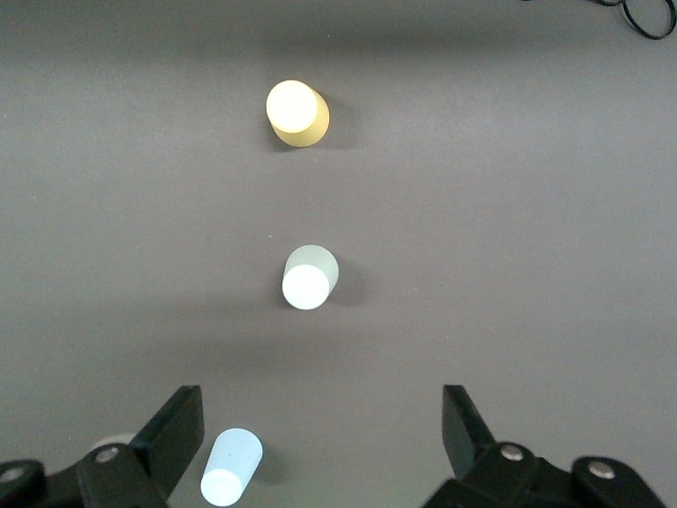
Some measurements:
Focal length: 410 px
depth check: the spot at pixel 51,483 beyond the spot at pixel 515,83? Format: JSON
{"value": false}

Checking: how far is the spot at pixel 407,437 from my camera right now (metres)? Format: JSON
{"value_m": 0.621}

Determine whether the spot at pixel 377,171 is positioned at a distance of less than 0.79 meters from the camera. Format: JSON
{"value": true}

